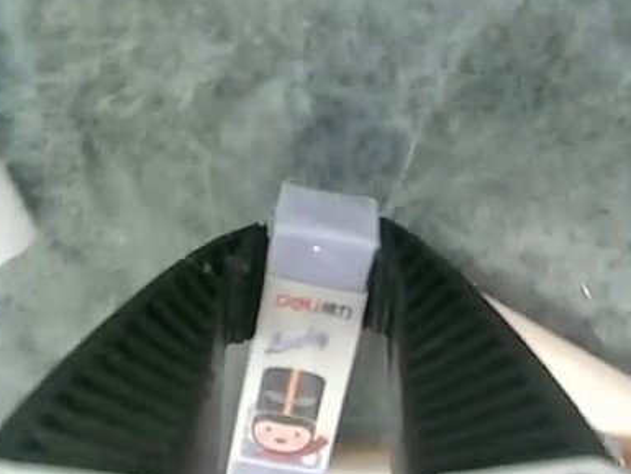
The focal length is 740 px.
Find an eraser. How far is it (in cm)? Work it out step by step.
Pixel: (307, 364)
Opposite edges: (250, 351), (351, 371)
Apparent size = sqrt((351 - 250)^2 + (371 - 351)^2) = 103 px
True size ≈ 1.7 cm
Depth = focal length * true size / apparent size = 740 * 1.7 / 103 = 12.2 cm
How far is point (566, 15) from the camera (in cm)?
12.2
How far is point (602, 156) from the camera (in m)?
0.130
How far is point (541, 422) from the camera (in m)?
0.087
